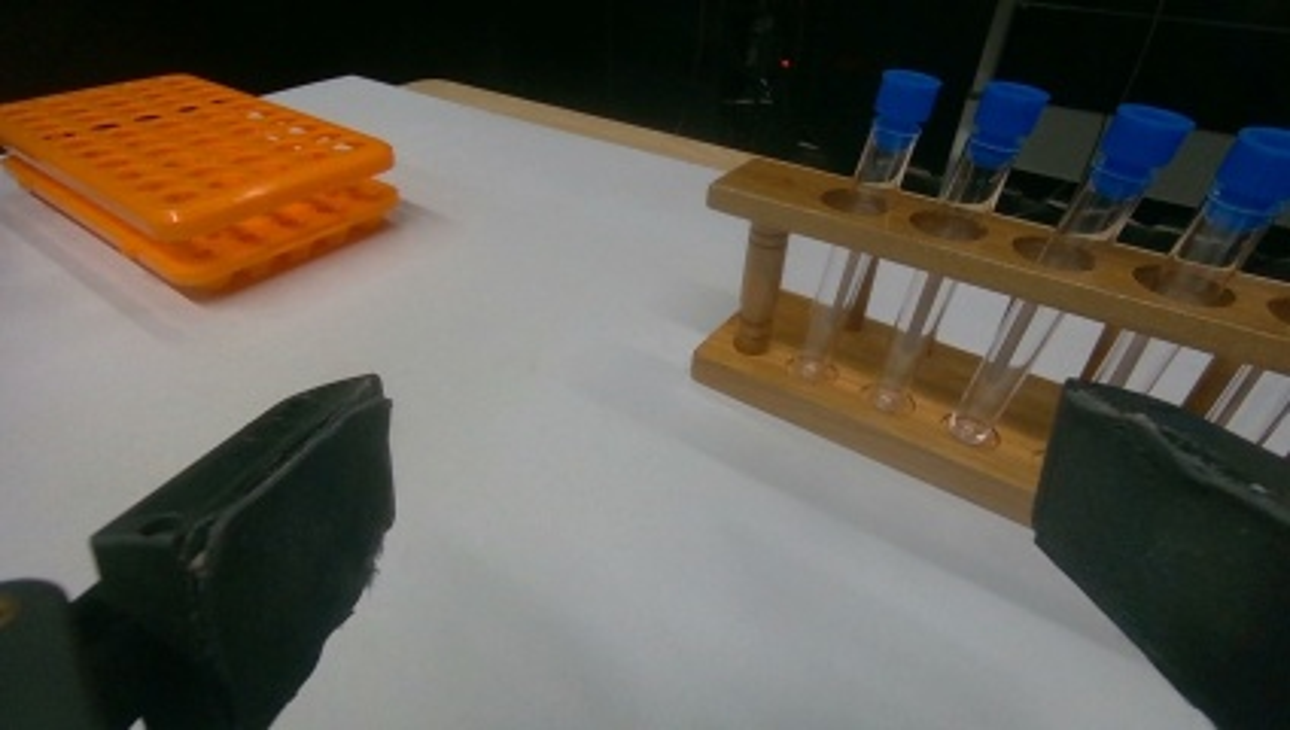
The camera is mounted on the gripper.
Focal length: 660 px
In this image, is the blue cap at (1148, 129) narrower than 2.7cm?
1) No 2) Yes
2)
